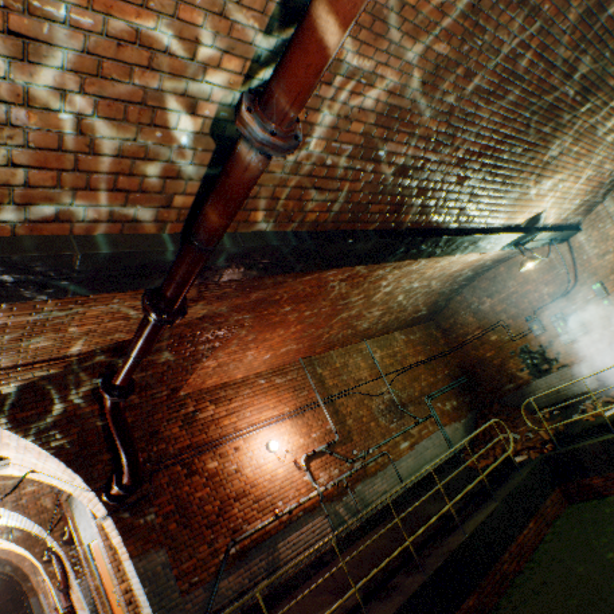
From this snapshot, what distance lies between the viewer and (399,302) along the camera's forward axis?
10.5 metres

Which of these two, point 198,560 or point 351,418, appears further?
point 351,418

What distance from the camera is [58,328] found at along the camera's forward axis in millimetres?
4680

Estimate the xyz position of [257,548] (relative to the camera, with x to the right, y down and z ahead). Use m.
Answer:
(-0.85, 4.27, 7.23)

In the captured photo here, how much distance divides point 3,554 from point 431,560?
17.5 metres

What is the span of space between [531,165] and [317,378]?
19.9 ft

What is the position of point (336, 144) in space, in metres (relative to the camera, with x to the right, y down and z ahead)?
(0.27, -1.32, 3.75)

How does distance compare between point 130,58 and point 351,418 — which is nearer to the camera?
point 130,58

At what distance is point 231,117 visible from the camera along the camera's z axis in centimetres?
306

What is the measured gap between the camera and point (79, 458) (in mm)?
6159

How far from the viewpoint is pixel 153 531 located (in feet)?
21.1

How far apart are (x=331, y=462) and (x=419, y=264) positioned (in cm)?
454

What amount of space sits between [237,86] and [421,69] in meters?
1.57

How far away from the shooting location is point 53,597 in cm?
1450

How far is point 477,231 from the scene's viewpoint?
6.67 m

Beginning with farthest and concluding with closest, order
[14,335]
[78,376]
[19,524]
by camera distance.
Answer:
1. [19,524]
2. [78,376]
3. [14,335]

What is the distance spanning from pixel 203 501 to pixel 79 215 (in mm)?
5763

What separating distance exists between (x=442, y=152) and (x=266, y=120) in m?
2.80

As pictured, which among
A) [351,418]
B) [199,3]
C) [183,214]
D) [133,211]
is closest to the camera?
[199,3]

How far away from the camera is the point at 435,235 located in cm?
585

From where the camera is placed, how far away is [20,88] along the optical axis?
236 cm

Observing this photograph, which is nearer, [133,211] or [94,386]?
[133,211]

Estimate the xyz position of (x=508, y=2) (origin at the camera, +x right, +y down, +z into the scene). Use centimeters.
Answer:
(152, -224, 334)
